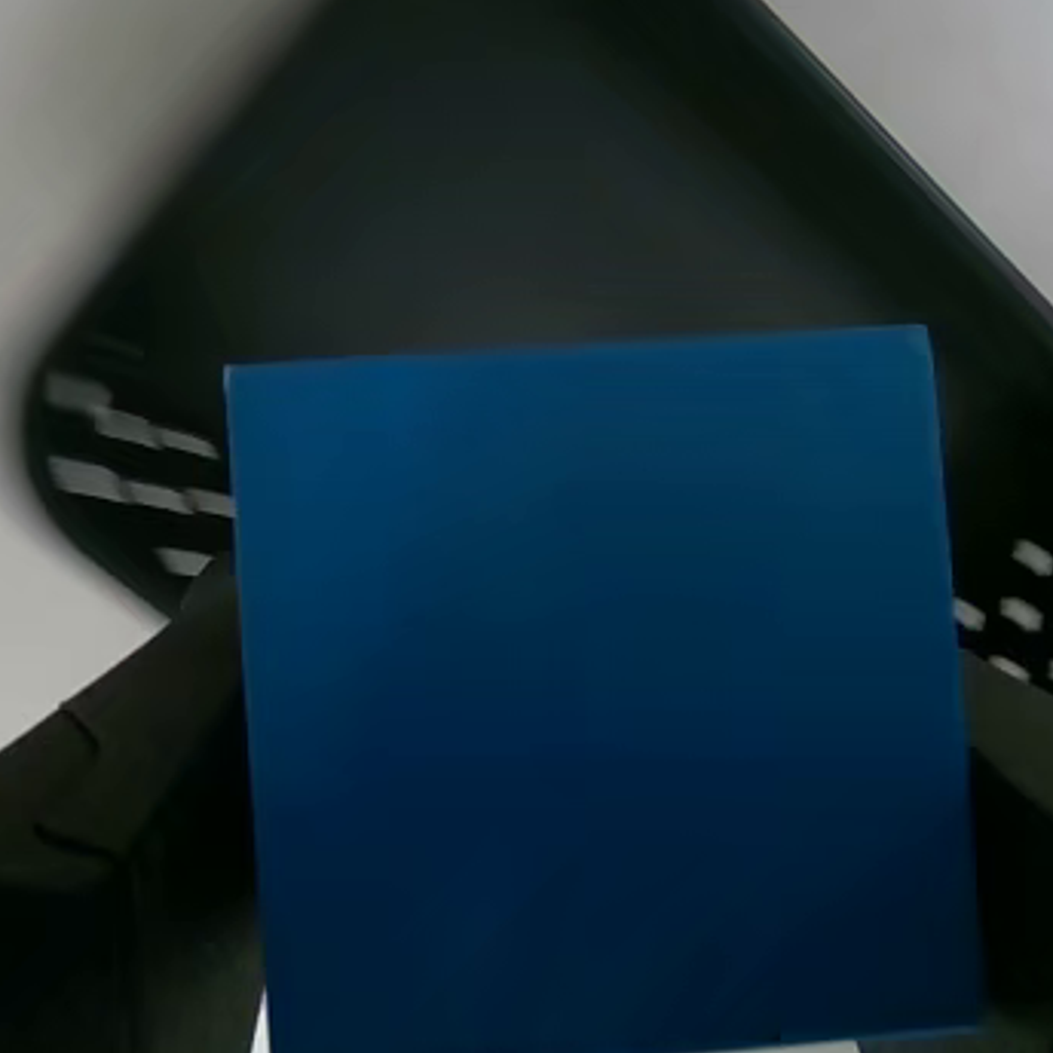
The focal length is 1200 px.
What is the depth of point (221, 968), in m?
0.07
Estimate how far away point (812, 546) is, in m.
0.07
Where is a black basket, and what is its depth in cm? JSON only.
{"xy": [573, 130], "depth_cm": 23.5}
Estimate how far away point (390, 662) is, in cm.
6.9
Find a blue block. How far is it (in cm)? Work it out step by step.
Position in the image: (601, 592)
Opposite edges: (249, 730), (961, 680)
Size in the image = √((961 − 249)² + (730 − 680)²) = 714 px
Actual size ≈ 4.1 cm
Depth = focal length × actual size / size in the image = 1200 × 4.1 / 714 = 6.9 cm
